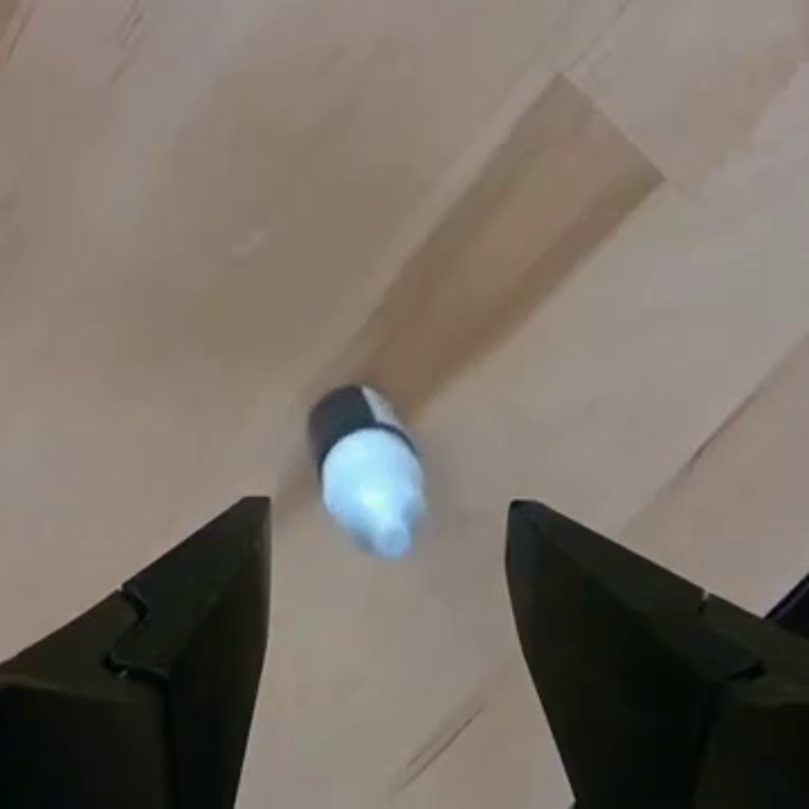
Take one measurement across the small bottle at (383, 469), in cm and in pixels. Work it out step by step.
Real span ≈ 1.7 cm
Endpoints: (321, 482), (418, 462)
Apparent span = √((418 - 321)² + (482 - 462)²) = 99 px
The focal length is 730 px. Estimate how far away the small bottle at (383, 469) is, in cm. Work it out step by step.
Distance from the camera = focal length · real span / apparent span = 730 · 1.7 / 99 = 12.5 cm
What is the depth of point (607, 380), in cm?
15.9
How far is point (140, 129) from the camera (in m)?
0.132
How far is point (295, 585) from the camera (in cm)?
16.7
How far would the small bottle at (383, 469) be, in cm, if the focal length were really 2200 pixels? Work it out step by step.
Distance from the camera = focal length · real span / apparent span = 2200 · 1.7 / 99 = 37.8 cm
